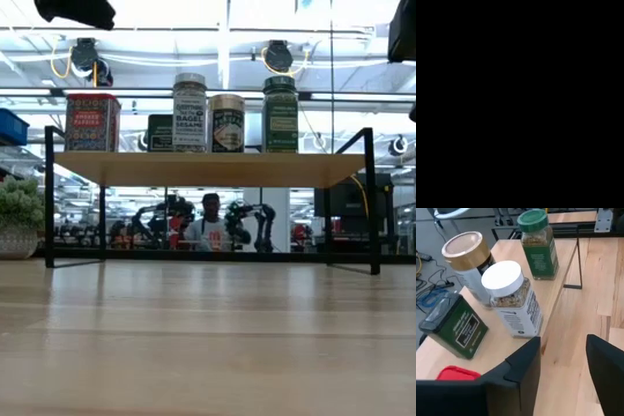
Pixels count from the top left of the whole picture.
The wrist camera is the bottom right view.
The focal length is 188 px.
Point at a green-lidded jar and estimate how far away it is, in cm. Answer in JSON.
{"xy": [537, 244], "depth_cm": 28.0}
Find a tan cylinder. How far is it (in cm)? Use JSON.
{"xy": [467, 260], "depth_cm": 24.0}
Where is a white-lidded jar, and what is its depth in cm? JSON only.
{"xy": [512, 300], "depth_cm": 20.6}
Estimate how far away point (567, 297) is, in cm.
49.8
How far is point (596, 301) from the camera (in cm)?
47.3
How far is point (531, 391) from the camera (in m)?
0.080
